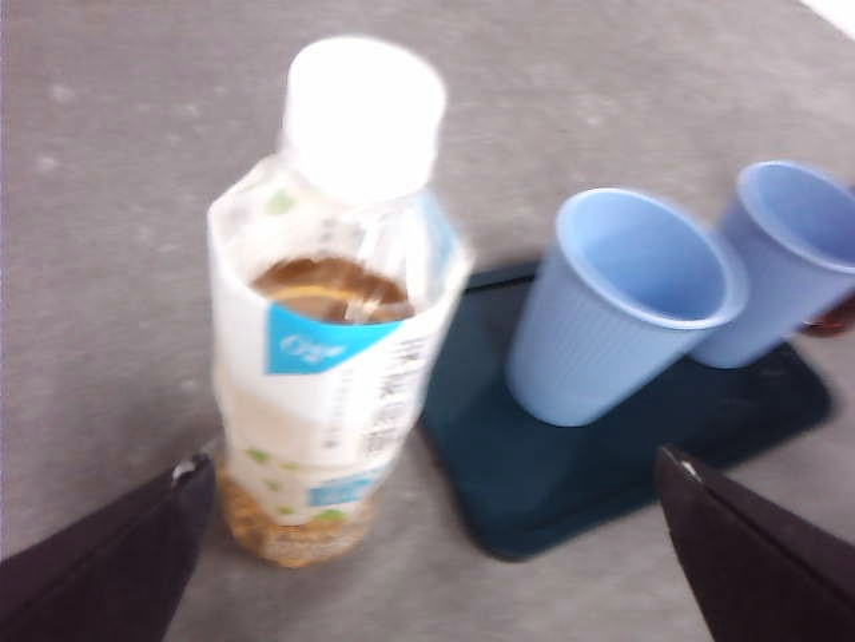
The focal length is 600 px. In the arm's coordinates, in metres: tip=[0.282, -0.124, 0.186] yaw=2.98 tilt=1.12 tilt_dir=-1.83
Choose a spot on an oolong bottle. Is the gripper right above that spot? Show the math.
Oolong bottle: at (339, 261)
Going straight down, the gripper lands: below the picture
Offset right in the picture ≈ -0.026 m
Offset up in the picture ≈ 0.034 m
Picture right, in the arm's axes = (cos(yaw), sin(yaw)) = (cos(2.98), sin(2.98)) = (-0.987, 0.161)
Picture up, in the arm's axes = (-sin(yaw), cos(yaw)) = (-0.161, -0.987)
Move = offset right · picture right + offset up · picture up = -0.026 · (-0.987, 0.161) + 0.034 · (-0.161, -0.987) = (0.020, -0.038) m
Goal = tip + move = (0.282, -0.124) + (0.020, -0.038) = (0.302, -0.162) m
Distance to move = √(0.020² + (-0.038)²) = 0.043 m
Lined up (within 0.02 m)? 0.043 ≥ 0.02, so no
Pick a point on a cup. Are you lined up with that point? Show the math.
Cup: at (633, 284)
Going straight down, the gripper lands: below the picture
Offset right in the picture ≈ 0.120 m
Offset up in the picture ≈ 0.167 m
Picture right, in the arm's axes = (cos(yaw), sin(yaw)) = (cos(2.98), sin(2.98)) = (-0.987, 0.161)
Picture up, in the arm's axes = (-sin(yaw), cos(yaw)) = (-0.161, -0.987)
Move = offset right · picture right + offset up · picture up = 0.120 · (-0.987, 0.161) + 0.167 · (-0.161, -0.987) = (-0.145, -0.146) m
Goal = tip + move = (0.282, -0.124) + (-0.145, -0.146) = (0.137, -0.270) m
Distance to move = √((-0.145)² + (-0.146)²) = 0.206 m
Lined up (within 0.02 m)? 0.206 ≥ 0.02, so no
